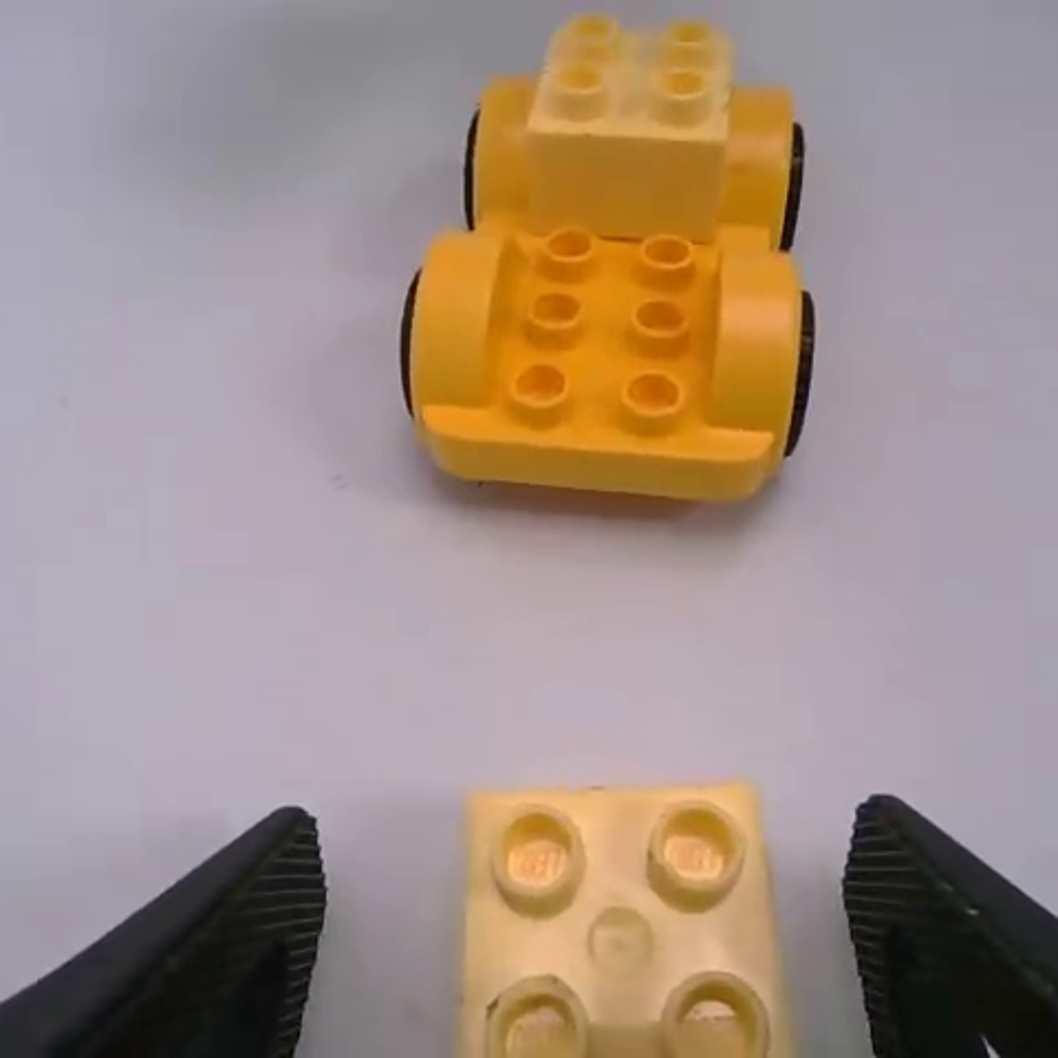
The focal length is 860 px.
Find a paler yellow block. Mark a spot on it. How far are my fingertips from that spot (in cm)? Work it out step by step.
Where the fingertips would meet: pixel (587, 849), depth ≈ 9.5 cm
Paler yellow block: pixel (620, 909), depth ≈ 8.4 cm
Forward = object depth - fingertip depth = 8.4 - 9.5 = -1.1 cm
Right of the fingertips ≈ 0.3 cm
Down from the fingertips ≈ 0.2 cm
Distance = sqrt(forward^2 + right^2 + down^2) = sqrt((-1.1)^2 + 0.3^2 + 0.2^2) = 1.2 cm
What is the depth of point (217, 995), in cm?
7.0
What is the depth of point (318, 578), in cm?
13.1
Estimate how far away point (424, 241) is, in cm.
17.7
